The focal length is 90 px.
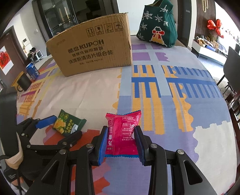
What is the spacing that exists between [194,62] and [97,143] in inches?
14.98

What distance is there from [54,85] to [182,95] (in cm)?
39.6

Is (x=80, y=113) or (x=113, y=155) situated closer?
(x=113, y=155)

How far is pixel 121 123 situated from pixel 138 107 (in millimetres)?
67

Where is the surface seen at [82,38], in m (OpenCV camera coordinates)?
(-0.093, -0.155, 0.166)

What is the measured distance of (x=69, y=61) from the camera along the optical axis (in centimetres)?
22.1

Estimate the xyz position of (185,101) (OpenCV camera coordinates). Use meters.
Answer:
(0.136, -0.003, 0.161)

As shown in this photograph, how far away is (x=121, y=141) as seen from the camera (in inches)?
4.12

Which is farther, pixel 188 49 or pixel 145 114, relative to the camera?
pixel 188 49

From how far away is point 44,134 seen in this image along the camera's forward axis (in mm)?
165

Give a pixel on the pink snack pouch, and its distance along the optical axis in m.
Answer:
[122, 132], 0.108 m

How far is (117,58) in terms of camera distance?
225 millimetres

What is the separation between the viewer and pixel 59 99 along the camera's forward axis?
22.0cm

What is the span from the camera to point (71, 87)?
23.7 centimetres

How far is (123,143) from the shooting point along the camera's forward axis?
104 millimetres

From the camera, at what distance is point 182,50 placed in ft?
0.938

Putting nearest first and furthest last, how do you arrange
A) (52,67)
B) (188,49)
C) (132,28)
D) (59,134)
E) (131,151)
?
(131,151)
(59,134)
(52,67)
(132,28)
(188,49)

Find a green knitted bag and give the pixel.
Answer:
[158, 25]

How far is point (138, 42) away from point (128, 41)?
0.711 feet
